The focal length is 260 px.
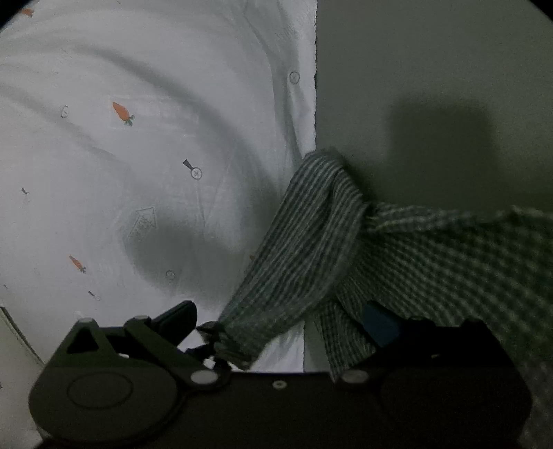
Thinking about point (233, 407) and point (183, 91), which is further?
point (183, 91)

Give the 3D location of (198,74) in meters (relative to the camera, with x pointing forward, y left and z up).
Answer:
(0.406, 0.164, 0.324)

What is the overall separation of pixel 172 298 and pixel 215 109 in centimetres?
51.7

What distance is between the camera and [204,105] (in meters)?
0.442

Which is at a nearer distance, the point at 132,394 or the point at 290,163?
the point at 132,394

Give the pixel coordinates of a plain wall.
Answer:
[432,69]

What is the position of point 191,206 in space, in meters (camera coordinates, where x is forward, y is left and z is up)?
(0.556, 0.207, 0.079)

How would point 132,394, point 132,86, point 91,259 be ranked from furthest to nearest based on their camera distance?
1. point 91,259
2. point 132,86
3. point 132,394

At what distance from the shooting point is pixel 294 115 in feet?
1.583

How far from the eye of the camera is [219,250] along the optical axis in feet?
2.033

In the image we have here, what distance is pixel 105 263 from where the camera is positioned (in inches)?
23.58

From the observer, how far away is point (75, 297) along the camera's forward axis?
2.096ft

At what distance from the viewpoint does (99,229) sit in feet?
1.811

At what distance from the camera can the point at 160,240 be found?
58.8cm

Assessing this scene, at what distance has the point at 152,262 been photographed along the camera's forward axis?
616 mm

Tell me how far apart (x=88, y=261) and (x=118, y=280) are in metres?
0.110

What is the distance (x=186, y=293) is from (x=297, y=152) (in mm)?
472

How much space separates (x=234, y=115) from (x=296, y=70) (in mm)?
155
